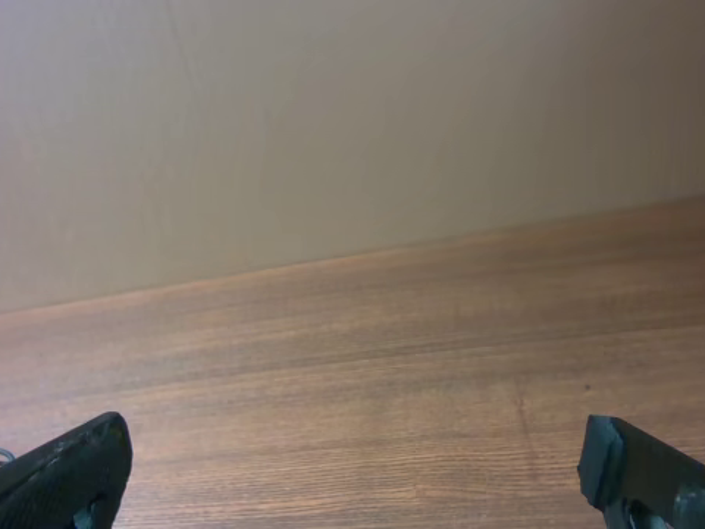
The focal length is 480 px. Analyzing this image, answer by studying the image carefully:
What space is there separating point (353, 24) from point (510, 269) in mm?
316

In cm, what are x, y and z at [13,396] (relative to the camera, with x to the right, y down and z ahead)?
(-35.0, 13.6, 49.8)

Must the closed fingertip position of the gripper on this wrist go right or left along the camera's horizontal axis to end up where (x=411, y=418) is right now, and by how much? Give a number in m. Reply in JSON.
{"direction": "right", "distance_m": 0.041}

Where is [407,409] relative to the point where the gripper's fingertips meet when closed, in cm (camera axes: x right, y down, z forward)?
(3.9, 7.4, 26.2)

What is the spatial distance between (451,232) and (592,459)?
536 mm

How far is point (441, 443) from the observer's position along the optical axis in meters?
0.32

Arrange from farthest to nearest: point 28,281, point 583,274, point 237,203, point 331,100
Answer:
point 28,281 → point 237,203 → point 331,100 → point 583,274

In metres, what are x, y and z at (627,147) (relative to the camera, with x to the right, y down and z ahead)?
(0.328, -0.139, 0.554)

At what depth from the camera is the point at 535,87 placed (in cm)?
53.2

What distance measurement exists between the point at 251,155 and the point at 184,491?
39.0 centimetres

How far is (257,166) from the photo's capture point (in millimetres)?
596

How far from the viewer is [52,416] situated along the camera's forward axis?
449mm

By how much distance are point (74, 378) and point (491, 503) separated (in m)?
0.44

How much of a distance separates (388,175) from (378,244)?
94mm

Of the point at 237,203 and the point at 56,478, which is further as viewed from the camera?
the point at 237,203

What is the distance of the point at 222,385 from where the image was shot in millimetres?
435

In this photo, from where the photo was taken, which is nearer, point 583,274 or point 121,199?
point 583,274

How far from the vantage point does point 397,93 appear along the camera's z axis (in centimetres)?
54.5

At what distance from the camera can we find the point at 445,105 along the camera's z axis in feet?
1.80

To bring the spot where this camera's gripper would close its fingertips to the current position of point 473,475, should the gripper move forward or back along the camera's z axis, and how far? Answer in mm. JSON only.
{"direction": "forward", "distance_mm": 197}

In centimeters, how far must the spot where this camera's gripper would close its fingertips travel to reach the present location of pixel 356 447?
25.7

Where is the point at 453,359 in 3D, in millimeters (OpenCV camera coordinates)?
(84, 79, 397)

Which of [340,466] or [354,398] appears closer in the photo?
[340,466]

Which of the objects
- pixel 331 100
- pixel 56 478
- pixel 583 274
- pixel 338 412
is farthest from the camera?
pixel 331 100

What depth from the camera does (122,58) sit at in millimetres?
550

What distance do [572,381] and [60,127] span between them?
630 mm

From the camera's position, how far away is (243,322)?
533 millimetres
